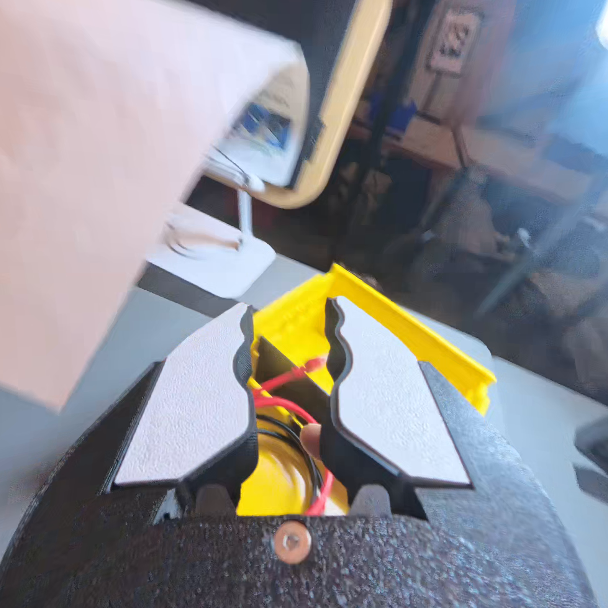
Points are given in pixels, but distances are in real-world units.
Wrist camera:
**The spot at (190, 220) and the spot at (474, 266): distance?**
Close to 2309 mm.

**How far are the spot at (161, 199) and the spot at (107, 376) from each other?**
That's roughly 265 mm.

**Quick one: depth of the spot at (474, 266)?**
2339 mm or so.

